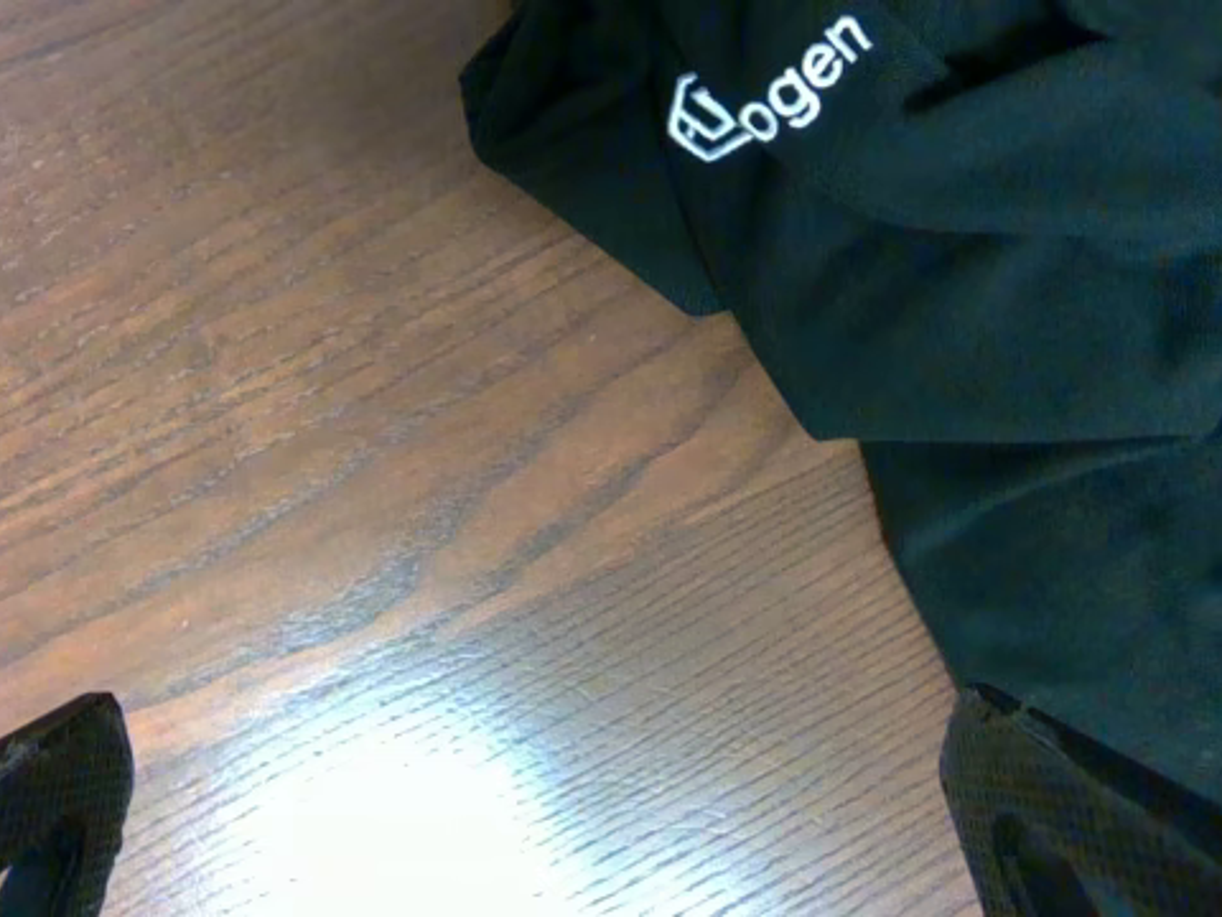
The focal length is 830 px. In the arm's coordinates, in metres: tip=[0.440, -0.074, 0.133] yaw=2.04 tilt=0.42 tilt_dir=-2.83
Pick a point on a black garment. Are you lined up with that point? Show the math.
Black garment: pixel (1047, 304)
Where the gripper would land: (495, 571)
Error right in the image ≈ 0.138 m
Error up in the image ≈ 0.073 m
Image right, in the arm's axes = (cos(yaw), sin(yaw)) = (cos(2.04), sin(2.04)) = (-0.452, 0.892)
Image up, in the arm's axes = (-sin(yaw), cos(yaw)) = (-0.892, -0.452)
Move = error right × image right + error up × image up = 0.138 × (-0.452, 0.892) + 0.073 × (-0.892, -0.452) = (-0.127, 0.090) m
New position = tip + move = (0.440, -0.074) + (-0.127, 0.090) = (0.313, 0.016) m
Length of the move = √((-0.127)² + 0.090²) = 0.156 m
Lined up (within 0.02 m)? 0.156 ≥ 0.02, so no
